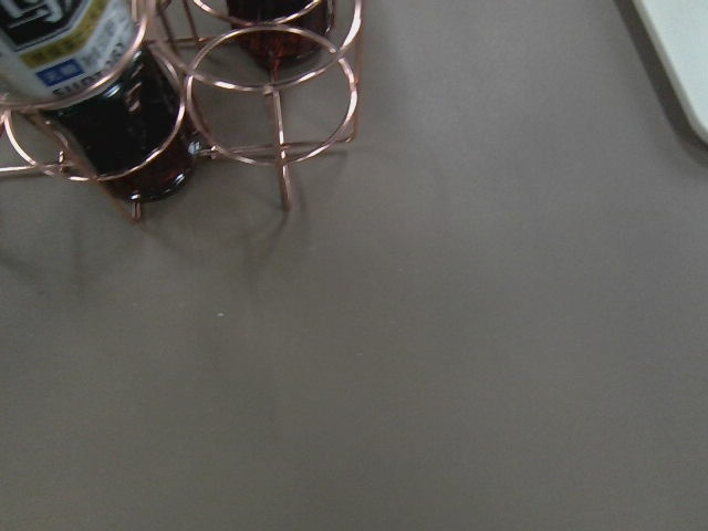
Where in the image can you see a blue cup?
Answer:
not found
